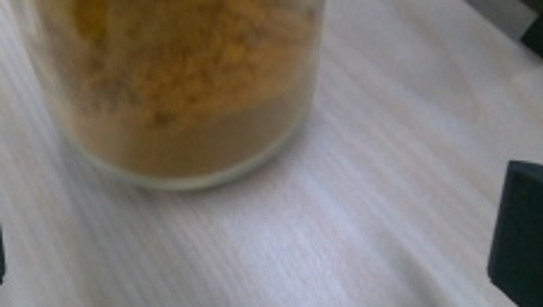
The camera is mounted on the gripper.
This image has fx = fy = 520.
Find the real distance, not the image one, between the surface at (450, 161) and the surface at (210, 53).
Answer:
8 cm
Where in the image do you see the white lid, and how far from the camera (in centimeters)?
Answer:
I'd need a view that shows the white lid, and this one doesn't.
Give a pixel on the jar, and its distance along the optical axis in centimeters.
Answer:
(171, 13), 9 cm
